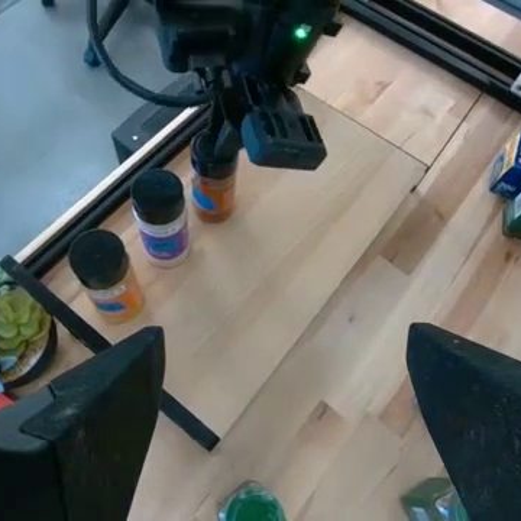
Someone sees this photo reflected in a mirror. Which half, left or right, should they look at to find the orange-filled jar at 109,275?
right
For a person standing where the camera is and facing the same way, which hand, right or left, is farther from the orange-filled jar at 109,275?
right
